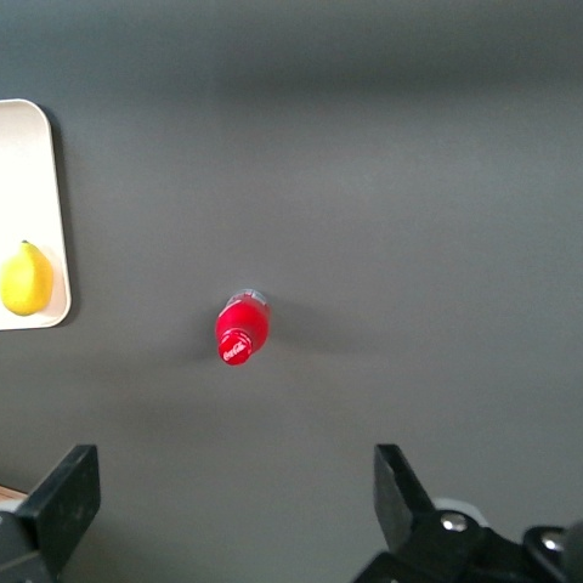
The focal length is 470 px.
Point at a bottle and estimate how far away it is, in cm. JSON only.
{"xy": [243, 321], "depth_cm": 42.1}
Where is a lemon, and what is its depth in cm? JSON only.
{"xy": [27, 272], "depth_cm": 52.1}
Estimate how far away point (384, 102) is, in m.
0.525
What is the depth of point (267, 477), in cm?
59.2
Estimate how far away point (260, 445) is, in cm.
58.6
